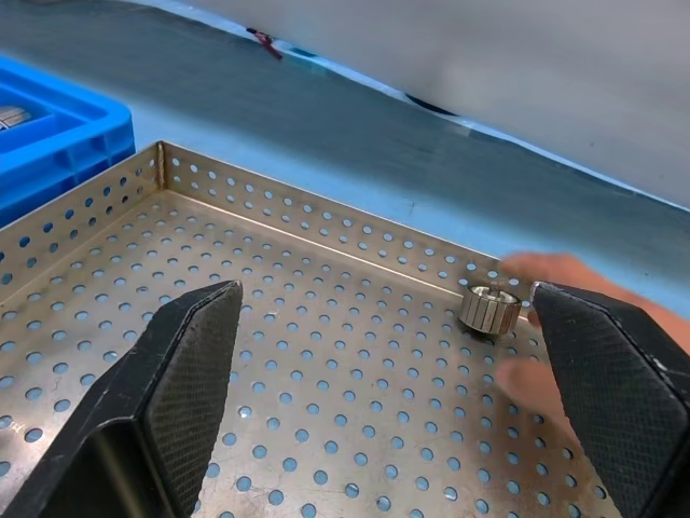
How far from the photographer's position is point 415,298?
0.284 metres

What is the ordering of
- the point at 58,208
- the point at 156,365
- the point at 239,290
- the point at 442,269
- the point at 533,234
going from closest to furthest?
the point at 156,365
the point at 239,290
the point at 58,208
the point at 442,269
the point at 533,234

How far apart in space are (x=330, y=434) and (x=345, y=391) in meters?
0.025

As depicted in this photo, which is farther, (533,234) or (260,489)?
(533,234)

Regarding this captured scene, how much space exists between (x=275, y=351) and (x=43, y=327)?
11.7 cm

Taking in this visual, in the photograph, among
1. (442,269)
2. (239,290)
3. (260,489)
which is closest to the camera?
(239,290)

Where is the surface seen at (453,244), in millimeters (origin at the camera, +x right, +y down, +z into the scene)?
(74, -11, 273)

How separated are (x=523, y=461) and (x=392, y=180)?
10.27 inches

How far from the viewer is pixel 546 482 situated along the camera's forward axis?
0.202 metres

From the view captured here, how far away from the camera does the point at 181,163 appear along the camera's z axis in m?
0.299

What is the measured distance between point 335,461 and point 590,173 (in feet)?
1.607

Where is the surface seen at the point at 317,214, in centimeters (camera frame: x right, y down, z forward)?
(-1.5, -3.2, 29.0)

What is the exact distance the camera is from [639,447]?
0.065m

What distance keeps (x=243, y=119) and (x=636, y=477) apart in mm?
433

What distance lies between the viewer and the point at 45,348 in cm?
20.2

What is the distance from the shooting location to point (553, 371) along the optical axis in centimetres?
9.0

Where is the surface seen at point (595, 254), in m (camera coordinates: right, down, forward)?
(0.229, -0.006, 0.373)

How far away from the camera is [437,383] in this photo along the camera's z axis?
0.771 feet

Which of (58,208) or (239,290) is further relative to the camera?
(58,208)

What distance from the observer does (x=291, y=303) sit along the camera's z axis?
0.256 m

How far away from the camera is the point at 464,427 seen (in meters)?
0.216

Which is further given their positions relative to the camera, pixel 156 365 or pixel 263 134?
pixel 263 134
